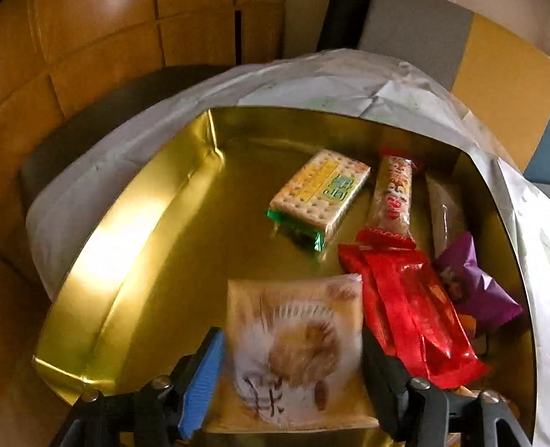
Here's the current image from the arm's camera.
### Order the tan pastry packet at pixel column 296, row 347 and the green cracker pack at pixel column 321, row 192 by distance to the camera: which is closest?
the tan pastry packet

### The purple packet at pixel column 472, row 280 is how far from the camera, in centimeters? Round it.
12 centimeters

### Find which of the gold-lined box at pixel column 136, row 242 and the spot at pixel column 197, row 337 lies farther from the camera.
the gold-lined box at pixel column 136, row 242

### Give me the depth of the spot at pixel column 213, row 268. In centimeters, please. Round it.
18 centimeters

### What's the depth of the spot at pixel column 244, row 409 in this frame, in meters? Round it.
0.08 meters

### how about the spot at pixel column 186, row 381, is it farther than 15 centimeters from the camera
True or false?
false

